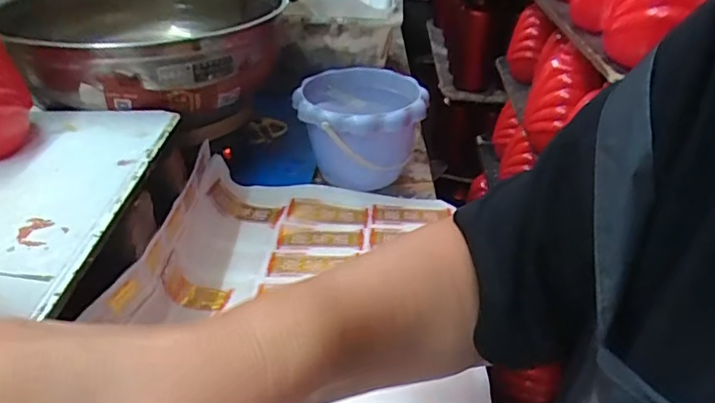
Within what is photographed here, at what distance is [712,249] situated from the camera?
204 millimetres

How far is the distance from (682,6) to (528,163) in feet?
1.626

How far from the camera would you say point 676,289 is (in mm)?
208

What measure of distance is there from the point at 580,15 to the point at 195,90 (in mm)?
432

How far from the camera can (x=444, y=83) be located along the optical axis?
4.706ft

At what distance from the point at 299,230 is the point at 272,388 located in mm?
419

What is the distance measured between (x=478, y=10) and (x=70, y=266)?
110.3 cm

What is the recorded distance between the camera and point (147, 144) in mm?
489

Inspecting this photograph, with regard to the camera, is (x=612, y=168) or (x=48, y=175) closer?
(x=612, y=168)

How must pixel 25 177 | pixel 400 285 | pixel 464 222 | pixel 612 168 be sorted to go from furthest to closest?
1. pixel 25 177
2. pixel 464 222
3. pixel 400 285
4. pixel 612 168

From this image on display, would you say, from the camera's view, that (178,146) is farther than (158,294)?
Yes

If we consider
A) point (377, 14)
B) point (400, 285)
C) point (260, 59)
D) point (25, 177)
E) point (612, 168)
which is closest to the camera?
point (612, 168)

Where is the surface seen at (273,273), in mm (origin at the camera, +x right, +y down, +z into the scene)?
(-85, 73, 555)

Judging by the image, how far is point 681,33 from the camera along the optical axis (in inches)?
9.12

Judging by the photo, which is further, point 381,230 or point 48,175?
point 381,230

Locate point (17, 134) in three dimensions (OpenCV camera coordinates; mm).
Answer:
(-290, -57, 471)

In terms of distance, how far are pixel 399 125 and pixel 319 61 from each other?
1.209ft

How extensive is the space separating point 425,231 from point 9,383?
234mm

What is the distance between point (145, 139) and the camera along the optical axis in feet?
1.632

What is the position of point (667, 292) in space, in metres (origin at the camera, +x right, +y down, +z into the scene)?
(0.120, 0.035, 0.210)

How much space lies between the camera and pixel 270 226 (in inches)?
24.63

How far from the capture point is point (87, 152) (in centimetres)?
47.9

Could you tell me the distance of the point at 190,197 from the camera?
0.562 m
